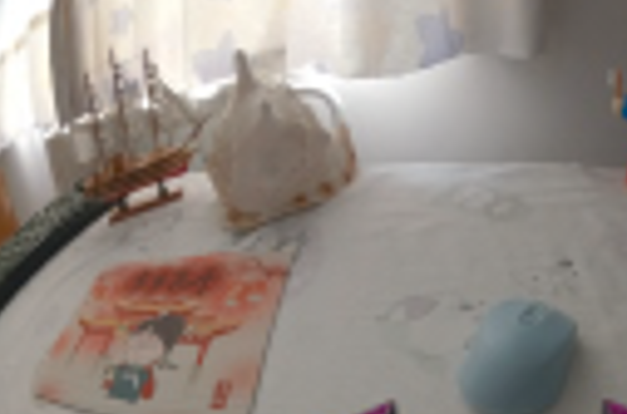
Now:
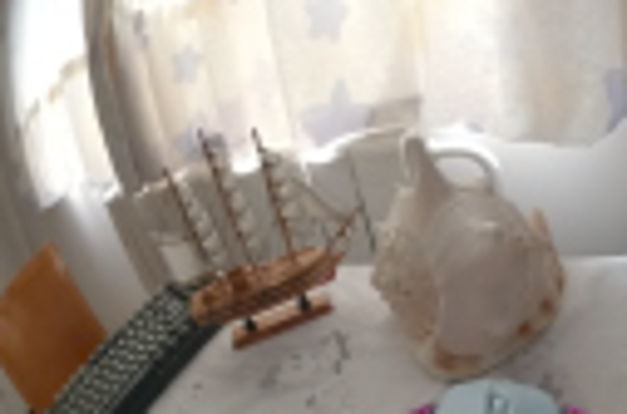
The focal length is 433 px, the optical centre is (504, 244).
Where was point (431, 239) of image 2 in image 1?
[235, 120]
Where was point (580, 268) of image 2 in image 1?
[374, 170]
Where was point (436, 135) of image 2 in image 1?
[293, 75]
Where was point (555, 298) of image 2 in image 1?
[339, 185]
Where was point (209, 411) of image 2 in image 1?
[80, 260]
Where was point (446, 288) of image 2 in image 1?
[237, 154]
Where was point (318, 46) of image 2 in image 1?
[214, 3]
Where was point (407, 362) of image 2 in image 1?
[213, 224]
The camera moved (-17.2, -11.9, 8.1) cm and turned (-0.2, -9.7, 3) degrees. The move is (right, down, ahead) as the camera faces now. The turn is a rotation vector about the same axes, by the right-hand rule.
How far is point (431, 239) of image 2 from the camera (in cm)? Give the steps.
Same point in image 1: (235, 120)
Lens distortion: too large to triangulate
Estimated depth ≈ 35.8 cm
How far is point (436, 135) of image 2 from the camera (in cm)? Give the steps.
Same point in image 1: (293, 75)
Lens distortion: too large to triangulate
Estimated depth ≈ 64.6 cm
